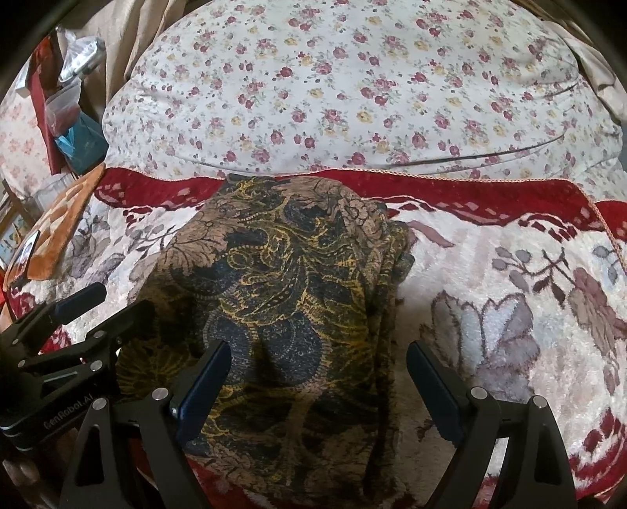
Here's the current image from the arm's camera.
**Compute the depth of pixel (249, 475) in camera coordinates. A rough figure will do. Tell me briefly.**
The camera depth at pixel (249, 475) is 10 cm.

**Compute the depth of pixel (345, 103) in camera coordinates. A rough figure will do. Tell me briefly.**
The camera depth at pixel (345, 103) is 35 cm.

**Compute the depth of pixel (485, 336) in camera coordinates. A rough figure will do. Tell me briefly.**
The camera depth at pixel (485, 336) is 16 cm.

